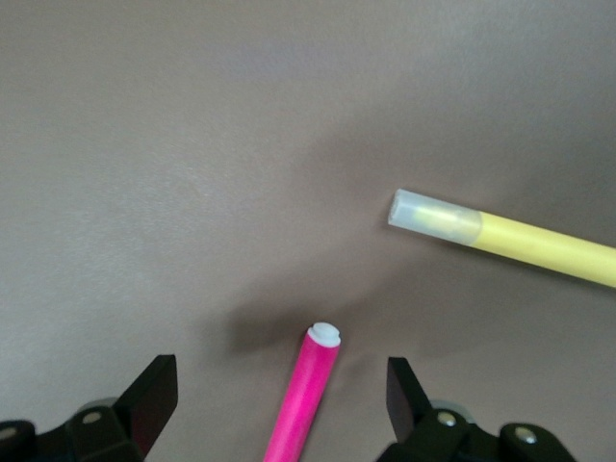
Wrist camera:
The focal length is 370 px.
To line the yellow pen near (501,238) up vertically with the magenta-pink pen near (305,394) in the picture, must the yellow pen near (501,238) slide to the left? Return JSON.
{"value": "yes"}

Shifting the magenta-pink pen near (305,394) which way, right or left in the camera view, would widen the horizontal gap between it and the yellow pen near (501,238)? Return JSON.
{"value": "left"}

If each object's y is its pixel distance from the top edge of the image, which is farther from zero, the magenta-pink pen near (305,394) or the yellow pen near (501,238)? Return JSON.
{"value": "the magenta-pink pen"}

